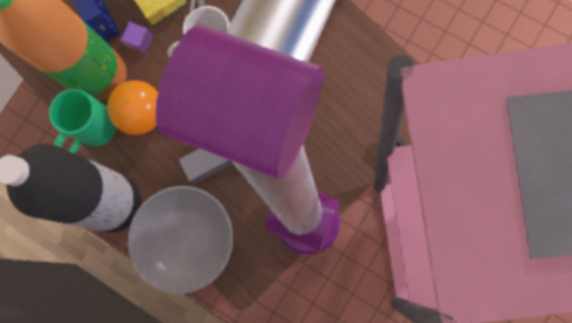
1. Is the bottle seen at (54, 39) further back in the scene than the surface at (141, 251)?
Options: No | Yes
No
2. How far from the camera would you say the bowl seen at (179, 240) is?
Options: 100.5 centimeters | 52.3 centimeters | 193.3 centimeters | 27.2 centimeters
100.5 centimeters
3. Report the depth value at the block seen at (137, 37).
Options: 55.1 centimeters | 15.5 centimeters | 103.9 centimeters | 29.2 centimeters
103.9 centimeters
4. How far away does the surface at (500, 153) sit from the point where this was shot?
Options: 42.8 centimeters | 29.0 centimeters
42.8 centimeters
5. What's the z-distance of the surface at (169, 266) from the camera?
Options: 99.8 centimeters | 254.7 centimeters | 159.4 centimeters
99.8 centimeters
6. The surface at (186, 192) and the surface at (127, 281): which is further from the camera?
Options: the surface at (127, 281) | the surface at (186, 192)
the surface at (127, 281)
